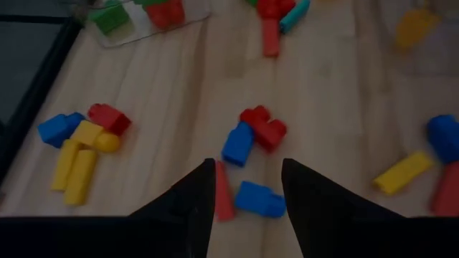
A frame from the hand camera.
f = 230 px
Suppose you drive the end effector forward by 35 cm. Would you still come up short of the red block at (104, 115)?
1) Yes
2) No
=> 2)
lateral delta fingertips to the red block at (104, 115)
1) right by 19.8 cm
2) left by 19.8 cm
=> 2)
How far does the arm still need to advance before the fingertips are even with the blue brick at (239, 140)?
1) 2.2 cm
2) 9.1 cm
3) 4.5 cm
4) 18.8 cm
=> 4)
